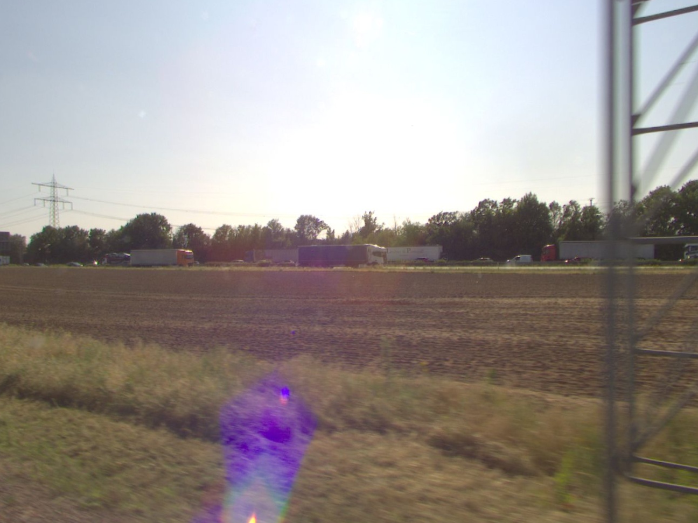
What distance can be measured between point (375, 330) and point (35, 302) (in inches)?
894

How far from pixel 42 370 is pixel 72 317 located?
13941 millimetres

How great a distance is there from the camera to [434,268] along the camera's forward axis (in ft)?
253

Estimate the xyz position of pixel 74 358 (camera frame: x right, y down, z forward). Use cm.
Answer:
(-398, 134, 733)

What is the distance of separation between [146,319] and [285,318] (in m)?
4.95

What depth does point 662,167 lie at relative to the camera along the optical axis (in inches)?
92.5

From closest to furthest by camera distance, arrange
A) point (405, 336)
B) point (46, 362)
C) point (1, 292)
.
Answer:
point (46, 362)
point (405, 336)
point (1, 292)

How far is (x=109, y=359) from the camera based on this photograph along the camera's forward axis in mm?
7426

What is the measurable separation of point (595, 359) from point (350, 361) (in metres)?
4.27

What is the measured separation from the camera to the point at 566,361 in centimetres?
957

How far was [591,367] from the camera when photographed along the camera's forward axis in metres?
8.95

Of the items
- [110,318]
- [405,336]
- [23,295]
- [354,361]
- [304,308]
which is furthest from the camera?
[23,295]

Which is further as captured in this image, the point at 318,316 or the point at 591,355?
the point at 318,316

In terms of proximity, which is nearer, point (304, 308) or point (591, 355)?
point (591, 355)

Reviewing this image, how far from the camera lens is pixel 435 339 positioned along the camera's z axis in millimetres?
11898

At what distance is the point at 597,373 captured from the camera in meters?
8.47

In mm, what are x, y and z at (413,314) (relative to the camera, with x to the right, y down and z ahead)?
(2075, 1666, 17476)

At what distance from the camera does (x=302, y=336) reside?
12856mm

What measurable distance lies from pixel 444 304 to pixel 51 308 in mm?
17938

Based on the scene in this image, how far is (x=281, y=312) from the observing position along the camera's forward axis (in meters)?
19.6

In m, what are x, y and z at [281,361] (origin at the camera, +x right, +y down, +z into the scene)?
(-1.25, 1.77, 9.67)

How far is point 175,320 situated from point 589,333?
40.2 ft

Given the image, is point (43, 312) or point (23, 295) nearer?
point (43, 312)
